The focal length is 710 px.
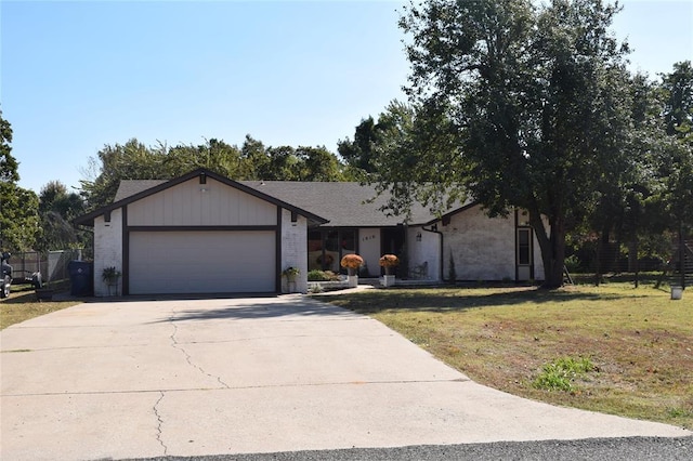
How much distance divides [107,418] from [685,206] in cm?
2779

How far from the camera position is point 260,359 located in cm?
1052

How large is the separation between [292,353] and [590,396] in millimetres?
4609

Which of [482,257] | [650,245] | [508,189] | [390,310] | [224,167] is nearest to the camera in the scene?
[390,310]

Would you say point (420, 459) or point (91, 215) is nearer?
point (420, 459)

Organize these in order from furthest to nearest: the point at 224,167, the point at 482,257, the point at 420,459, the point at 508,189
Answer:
1. the point at 224,167
2. the point at 482,257
3. the point at 508,189
4. the point at 420,459

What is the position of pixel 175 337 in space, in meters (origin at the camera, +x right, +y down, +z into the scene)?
(-3.10, 1.94, 12.83)

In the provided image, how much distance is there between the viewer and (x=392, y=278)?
2708 centimetres

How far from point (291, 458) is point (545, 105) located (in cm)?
1817

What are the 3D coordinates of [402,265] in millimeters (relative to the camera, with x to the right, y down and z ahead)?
(2480, 1565, 31359)

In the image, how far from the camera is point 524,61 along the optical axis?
22.4m

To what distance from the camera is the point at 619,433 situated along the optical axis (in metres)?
6.73

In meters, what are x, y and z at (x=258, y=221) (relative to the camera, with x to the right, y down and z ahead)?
(-2.95, -0.31, 23.61)

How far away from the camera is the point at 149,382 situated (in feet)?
29.4

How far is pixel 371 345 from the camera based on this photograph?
11.7 meters

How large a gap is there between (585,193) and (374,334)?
12799 mm

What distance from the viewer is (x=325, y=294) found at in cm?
2281

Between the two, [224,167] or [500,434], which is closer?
[500,434]

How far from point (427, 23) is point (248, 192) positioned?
8139 mm

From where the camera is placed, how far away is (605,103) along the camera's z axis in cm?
2134

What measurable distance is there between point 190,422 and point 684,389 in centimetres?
604

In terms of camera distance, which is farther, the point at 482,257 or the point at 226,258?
the point at 482,257

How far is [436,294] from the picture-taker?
75.4 feet
